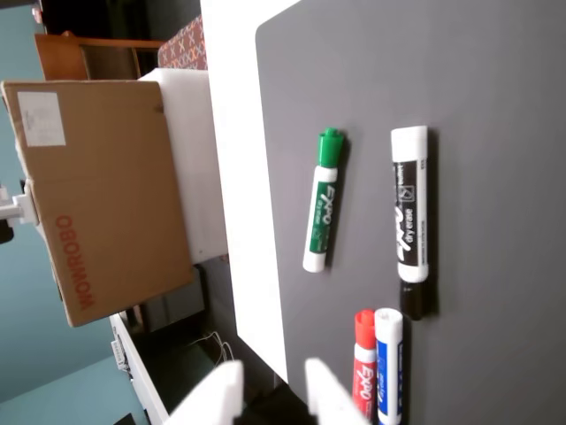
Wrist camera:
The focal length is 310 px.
So how far away from us is the cardboard box @ (97, 195) in this picture? Answer "not visible" if you can't see it.
approximately 55.6cm

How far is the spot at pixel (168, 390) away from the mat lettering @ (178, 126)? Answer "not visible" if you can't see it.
not visible

Locate a black marker and estimate the distance from the camera (cm). Answer "not visible" if you can't see it.
(413, 221), 18.3cm

